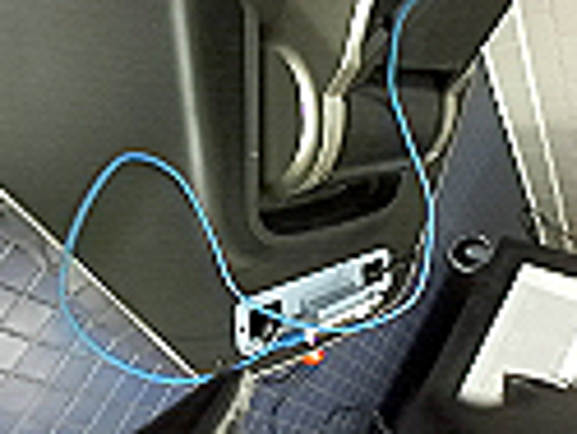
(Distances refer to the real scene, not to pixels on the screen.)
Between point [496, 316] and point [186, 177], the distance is 1099 millimetres.
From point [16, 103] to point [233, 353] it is 257 millimetres.
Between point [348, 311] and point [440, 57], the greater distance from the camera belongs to point [348, 311].
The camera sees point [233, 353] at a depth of 377 millimetres.
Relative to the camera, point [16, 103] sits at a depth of 246 millimetres.
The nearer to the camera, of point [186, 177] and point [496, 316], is point [186, 177].
